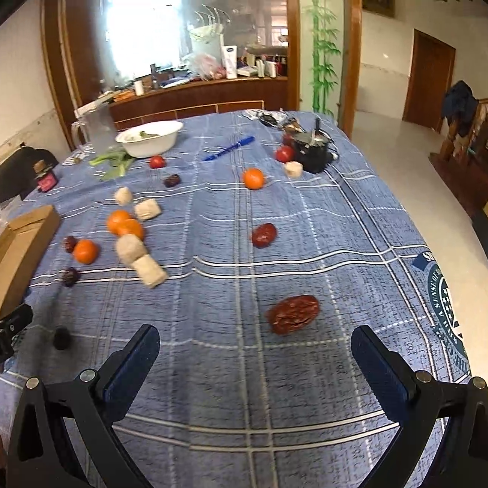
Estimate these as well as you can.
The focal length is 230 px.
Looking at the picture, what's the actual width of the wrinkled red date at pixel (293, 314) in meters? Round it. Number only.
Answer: 0.03
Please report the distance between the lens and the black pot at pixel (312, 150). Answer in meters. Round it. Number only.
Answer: 0.31
